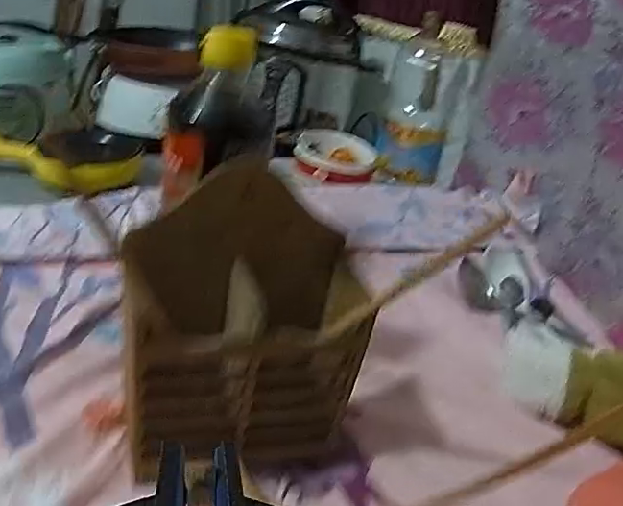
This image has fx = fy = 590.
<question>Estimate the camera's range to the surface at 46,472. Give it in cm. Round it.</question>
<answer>approximately 33 centimetres</answer>
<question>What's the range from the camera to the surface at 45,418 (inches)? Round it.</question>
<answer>approximately 15 inches</answer>
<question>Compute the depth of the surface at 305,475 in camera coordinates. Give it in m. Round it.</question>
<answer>approximately 0.39 metres</answer>
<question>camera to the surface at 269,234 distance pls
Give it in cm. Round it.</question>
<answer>approximately 37 centimetres</answer>
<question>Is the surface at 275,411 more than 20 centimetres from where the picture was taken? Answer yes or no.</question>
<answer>yes</answer>
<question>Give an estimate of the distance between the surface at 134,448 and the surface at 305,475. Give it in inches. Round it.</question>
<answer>approximately 5 inches</answer>
